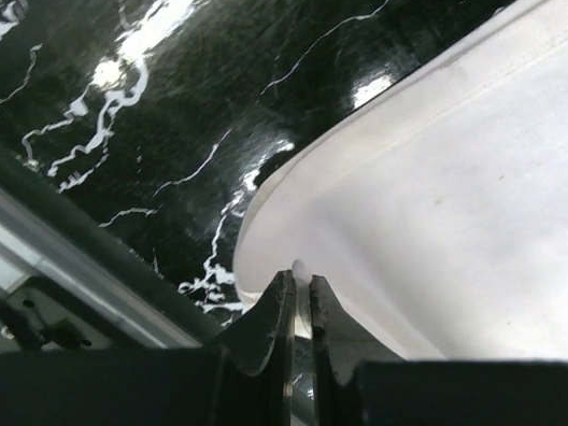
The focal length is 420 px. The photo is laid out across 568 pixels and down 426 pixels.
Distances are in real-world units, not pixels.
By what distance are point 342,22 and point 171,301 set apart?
0.179 meters

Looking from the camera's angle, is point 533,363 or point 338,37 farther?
point 338,37

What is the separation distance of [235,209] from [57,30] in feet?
0.348

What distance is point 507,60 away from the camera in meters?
0.171

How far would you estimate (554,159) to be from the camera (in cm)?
19.0

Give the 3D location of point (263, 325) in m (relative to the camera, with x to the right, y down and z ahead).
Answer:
(-0.005, 0.026, 0.096)

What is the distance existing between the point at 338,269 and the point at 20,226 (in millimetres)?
172

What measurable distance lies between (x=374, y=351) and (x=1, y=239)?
229mm

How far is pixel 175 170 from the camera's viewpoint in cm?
20.8

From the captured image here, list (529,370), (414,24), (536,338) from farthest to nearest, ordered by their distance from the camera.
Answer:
(536,338), (414,24), (529,370)

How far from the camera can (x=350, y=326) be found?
0.313ft

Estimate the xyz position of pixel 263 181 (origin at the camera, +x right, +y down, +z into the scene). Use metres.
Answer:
(-0.010, -0.015, 0.207)

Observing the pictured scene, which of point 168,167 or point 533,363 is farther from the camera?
point 168,167

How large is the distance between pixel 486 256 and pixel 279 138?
125mm

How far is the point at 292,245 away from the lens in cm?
22.4

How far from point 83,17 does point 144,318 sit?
0.551 ft

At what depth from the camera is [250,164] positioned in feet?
0.666

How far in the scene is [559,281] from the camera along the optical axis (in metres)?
0.222

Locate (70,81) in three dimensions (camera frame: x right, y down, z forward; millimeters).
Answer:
(-93, -57, 189)

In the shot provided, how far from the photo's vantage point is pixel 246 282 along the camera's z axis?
24.0 centimetres

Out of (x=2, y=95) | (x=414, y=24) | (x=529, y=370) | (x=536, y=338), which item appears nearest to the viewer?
(x=529, y=370)

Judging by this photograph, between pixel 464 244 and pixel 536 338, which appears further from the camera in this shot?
pixel 536 338

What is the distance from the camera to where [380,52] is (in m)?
0.173
